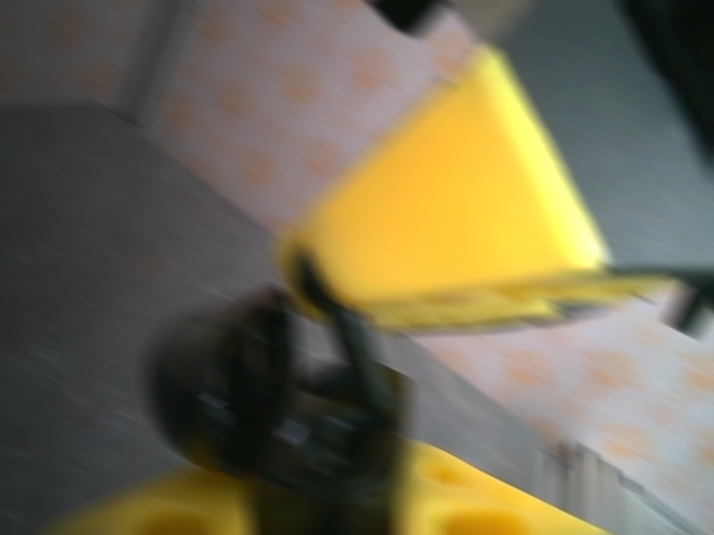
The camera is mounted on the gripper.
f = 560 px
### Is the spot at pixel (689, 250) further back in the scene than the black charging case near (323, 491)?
Yes

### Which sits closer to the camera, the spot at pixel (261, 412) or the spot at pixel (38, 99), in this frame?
spot at pixel (261, 412)

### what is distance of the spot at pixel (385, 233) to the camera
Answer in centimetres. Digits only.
8.2

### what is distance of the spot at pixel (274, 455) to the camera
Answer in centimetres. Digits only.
7.1

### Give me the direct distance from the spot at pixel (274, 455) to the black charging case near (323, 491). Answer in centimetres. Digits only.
1.0

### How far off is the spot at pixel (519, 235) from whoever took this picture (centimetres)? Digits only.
7.8

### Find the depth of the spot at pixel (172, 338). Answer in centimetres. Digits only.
7.4

